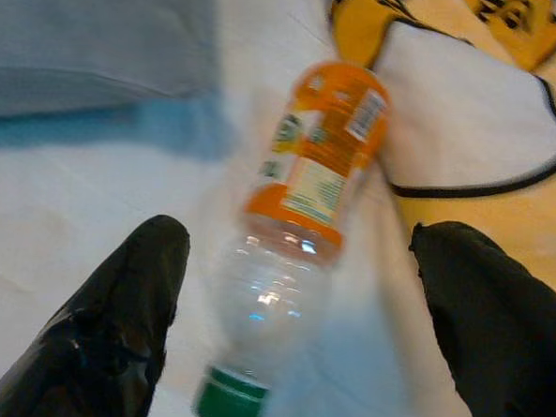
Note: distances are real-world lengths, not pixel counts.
Any idea how far the spot at pixel (x=401, y=150) is from the spot at pixel (x=85, y=210)? Answer: 16.5 centimeters
Order the spot at pixel (x=449, y=16) and the spot at pixel (x=85, y=210) by distance to the camera: which is closest? Answer: the spot at pixel (x=85, y=210)
What's the distance between the spot at pixel (x=226, y=292) and the spot at pixel (x=276, y=92)? Answer: 12.5 centimeters
From the camera's point of view, which is nearer: the spot at pixel (x=276, y=92) or the spot at pixel (x=226, y=292)? Answer: the spot at pixel (x=226, y=292)
What's the camera depth reading for the spot at pixel (x=448, y=153)? Answer: 18.2 centimeters
